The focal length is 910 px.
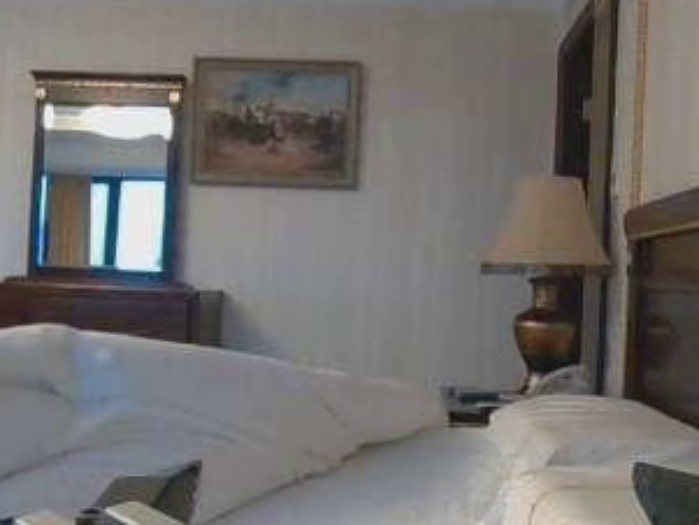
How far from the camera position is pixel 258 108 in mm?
4229

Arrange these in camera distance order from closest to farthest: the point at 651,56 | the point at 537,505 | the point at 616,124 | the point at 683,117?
the point at 537,505, the point at 683,117, the point at 651,56, the point at 616,124

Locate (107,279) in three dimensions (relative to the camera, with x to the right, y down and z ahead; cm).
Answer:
(-108.5, 7.8, 414.6)

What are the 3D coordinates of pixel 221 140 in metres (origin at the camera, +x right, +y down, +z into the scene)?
(-0.585, -0.563, 4.236)

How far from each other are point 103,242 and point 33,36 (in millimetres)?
1026

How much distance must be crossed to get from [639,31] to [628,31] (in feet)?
0.558

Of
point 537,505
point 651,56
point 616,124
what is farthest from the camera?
point 616,124

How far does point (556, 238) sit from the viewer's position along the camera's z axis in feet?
9.107

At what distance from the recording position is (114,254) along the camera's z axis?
13.894 ft

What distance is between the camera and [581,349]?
2988mm

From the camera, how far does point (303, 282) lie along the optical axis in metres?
4.201

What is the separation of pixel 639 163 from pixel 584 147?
132.2cm

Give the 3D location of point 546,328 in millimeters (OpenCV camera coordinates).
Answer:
(619, 207, 2839)

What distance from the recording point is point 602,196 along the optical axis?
3.051m

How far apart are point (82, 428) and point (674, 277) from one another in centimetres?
141.9

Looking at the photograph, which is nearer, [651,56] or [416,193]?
[651,56]

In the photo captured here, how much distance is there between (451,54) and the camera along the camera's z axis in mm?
4187

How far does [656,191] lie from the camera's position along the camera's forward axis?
2416 millimetres

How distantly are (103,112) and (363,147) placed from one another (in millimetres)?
1210

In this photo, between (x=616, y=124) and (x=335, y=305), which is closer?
(x=616, y=124)

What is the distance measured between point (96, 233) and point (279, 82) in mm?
1095

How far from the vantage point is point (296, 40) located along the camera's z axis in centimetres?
422.8
